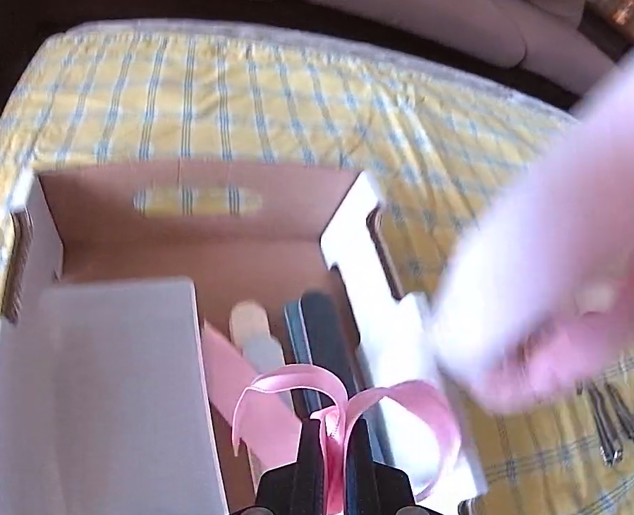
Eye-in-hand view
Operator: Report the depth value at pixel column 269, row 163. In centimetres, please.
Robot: 21.4 cm
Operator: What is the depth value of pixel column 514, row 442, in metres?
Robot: 0.227 m
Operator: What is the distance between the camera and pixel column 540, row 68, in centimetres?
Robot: 104.3 cm
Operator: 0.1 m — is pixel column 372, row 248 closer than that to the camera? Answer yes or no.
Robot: no
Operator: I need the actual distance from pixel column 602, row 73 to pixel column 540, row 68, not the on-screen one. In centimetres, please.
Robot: 32.0 cm
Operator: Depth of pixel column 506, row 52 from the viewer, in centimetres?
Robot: 97.3 cm
